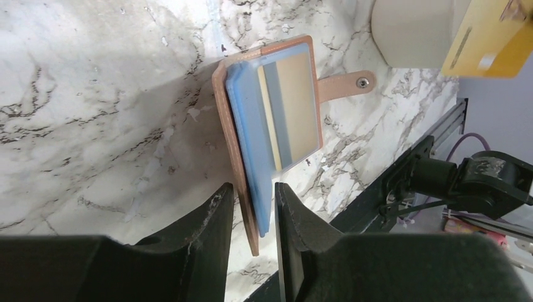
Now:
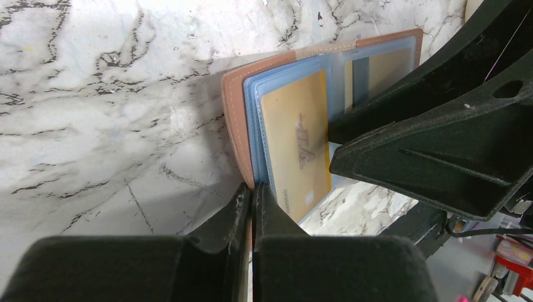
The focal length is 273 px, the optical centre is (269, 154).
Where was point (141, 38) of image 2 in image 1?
[41, 89]
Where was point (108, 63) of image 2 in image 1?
[9, 114]
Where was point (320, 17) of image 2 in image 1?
[224, 49]
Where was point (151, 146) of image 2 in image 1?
[65, 183]
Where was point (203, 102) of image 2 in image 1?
[115, 137]
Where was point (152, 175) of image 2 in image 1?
[70, 208]
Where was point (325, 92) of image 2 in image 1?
hidden
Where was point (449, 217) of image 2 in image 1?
[388, 207]
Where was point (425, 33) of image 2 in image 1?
[334, 49]
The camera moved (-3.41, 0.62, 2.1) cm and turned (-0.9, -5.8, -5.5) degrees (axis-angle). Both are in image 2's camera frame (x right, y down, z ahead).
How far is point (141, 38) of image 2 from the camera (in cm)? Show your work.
Same point in image 1: (41, 89)
Lens distortion: small
Corrected for the turn = (41, 89) rotated by (0.9, 5.8, 5.5) degrees = (90, 71)
Disparity in x = 90 − 141 = -51 px
Pixels from centre = 90 − 269 = -179 px
Depth = (focal length × move right − pixels from centre × move ahead) ÷ disparity = (273 × (-3.41) − (-179) × 2.1) ÷ (-51) = (-930.93 − (-375.9)) ÷ (-51) = -555.03 ÷ (-51) = 10.9 cm
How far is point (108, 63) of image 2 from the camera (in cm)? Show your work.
Same point in image 1: (9, 114)
Lens distortion: small
Corrected for the turn = (9, 114) rotated by (0.9, 5.8, 5.5) degrees = (61, 92)
Disparity in x = 61 − 108 = -47 px
Pixels from centre = 61 − 269 = -208 px
Depth = (focal length × move right − pixels from centre × move ahead) ÷ disparity = (273 × (-3.41) − (-208) × 2.1) ÷ (-47) = (-930.93 − (-436.8)) ÷ (-47) = -494.13 ÷ (-47) = 10.5 cm
